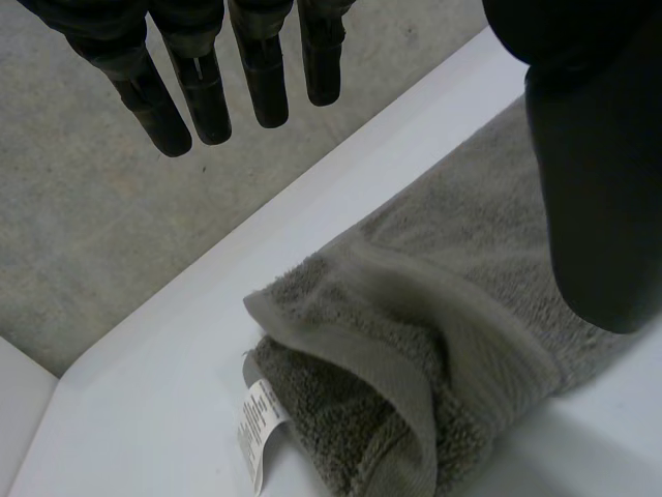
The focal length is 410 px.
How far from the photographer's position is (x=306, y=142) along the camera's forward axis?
2.181 feet

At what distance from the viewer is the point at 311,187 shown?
0.58m

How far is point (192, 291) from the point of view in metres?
0.52

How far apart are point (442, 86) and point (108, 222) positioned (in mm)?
524

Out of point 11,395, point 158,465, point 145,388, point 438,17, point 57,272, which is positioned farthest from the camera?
point 438,17

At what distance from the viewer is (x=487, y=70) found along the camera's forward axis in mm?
524

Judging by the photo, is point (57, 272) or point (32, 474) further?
point (57, 272)

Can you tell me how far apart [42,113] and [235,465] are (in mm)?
527

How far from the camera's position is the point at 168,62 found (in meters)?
0.56

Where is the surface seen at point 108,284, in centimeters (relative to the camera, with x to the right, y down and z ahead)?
(-33.0, 4.8, 59.5)

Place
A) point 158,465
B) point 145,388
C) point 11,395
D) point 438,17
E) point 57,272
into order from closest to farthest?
point 158,465 → point 145,388 → point 11,395 → point 57,272 → point 438,17

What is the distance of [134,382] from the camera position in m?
0.40

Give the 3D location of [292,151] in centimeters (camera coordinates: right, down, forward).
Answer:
(-6.5, -16.3, 65.9)

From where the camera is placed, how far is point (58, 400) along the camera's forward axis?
505 millimetres

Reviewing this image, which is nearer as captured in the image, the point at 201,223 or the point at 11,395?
the point at 11,395

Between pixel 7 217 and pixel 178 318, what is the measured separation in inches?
11.10

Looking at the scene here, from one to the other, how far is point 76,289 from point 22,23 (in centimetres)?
34.5

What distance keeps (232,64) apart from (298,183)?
0.651 ft

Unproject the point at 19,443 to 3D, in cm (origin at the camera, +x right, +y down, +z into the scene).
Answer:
(-34.2, 21.0, 44.1)

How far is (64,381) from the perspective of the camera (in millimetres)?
547

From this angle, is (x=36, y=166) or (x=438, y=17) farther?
(x=438, y=17)

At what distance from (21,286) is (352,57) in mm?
599

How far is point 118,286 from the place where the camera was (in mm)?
601
